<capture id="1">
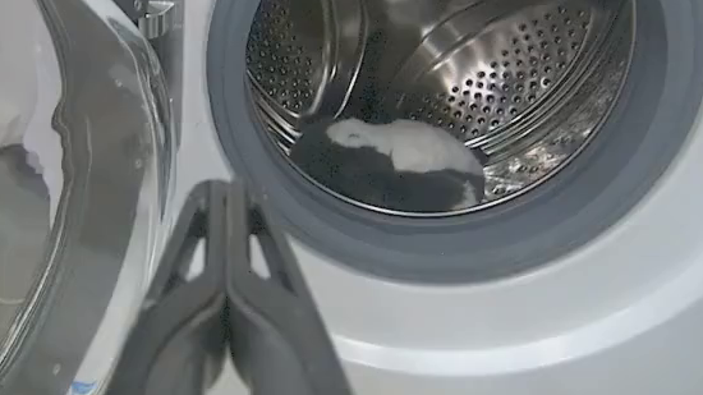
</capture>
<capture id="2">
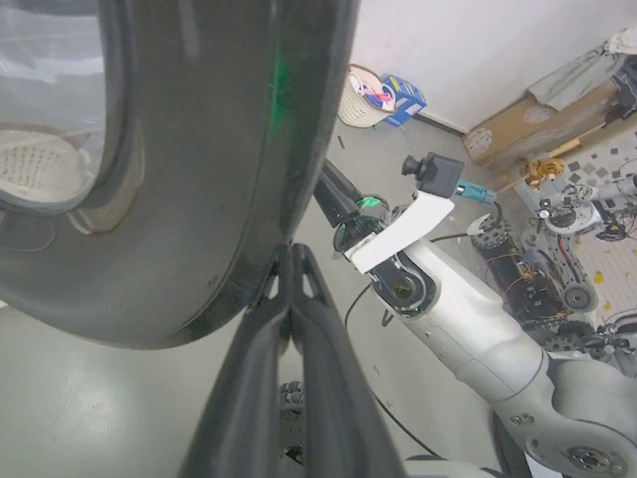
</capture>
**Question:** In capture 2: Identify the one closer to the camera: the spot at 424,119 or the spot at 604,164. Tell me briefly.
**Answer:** Looks like the spot at 424,119.

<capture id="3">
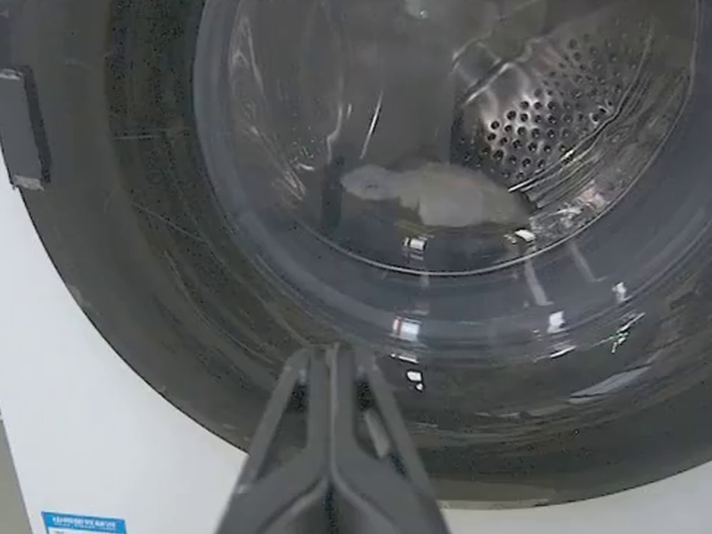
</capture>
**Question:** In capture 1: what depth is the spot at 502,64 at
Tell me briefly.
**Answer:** 810 millimeters from the camera.

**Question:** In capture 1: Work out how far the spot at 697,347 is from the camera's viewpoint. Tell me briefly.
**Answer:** I'd estimate 536 millimeters.

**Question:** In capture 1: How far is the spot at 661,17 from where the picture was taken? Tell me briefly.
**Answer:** 434 millimeters from the camera.

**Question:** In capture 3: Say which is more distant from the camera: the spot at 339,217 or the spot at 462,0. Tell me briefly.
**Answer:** The spot at 339,217.

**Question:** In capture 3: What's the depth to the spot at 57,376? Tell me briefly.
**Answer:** I'd say 490 millimeters.

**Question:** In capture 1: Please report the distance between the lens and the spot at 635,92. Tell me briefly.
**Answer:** About 485 millimeters.

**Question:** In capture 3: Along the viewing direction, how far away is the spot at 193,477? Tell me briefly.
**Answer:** 530 millimeters or so.

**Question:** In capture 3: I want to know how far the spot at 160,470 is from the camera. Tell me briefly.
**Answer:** 528 millimeters from the camera.

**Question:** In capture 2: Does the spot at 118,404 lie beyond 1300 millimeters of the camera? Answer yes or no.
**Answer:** No.

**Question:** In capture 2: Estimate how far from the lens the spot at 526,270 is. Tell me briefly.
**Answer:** Roughly 1679 millimeters from the viewpoint.

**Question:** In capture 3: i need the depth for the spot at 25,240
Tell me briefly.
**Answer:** The camera is 438 millimeters from the spot at 25,240.

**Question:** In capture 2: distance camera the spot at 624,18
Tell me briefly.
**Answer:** It's 1571 millimeters away.

